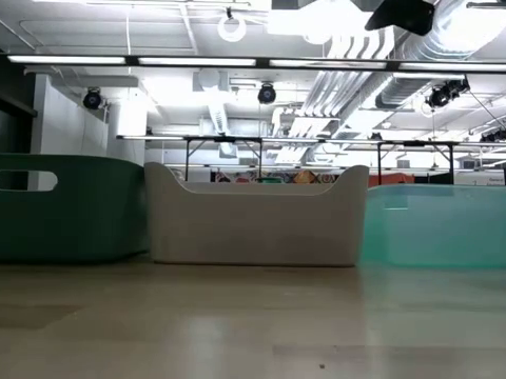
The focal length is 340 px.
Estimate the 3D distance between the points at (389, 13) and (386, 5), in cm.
1.5
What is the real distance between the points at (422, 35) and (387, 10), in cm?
7.7
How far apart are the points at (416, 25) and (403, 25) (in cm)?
1.7
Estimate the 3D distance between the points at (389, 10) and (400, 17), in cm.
1.5
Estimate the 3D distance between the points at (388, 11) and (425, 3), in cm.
4.2
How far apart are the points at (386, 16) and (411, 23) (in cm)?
8.2
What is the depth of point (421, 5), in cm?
40.5
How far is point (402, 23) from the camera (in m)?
0.467
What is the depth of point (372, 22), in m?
0.407
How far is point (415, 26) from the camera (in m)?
0.461
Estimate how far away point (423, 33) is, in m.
0.450
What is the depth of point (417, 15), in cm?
41.6
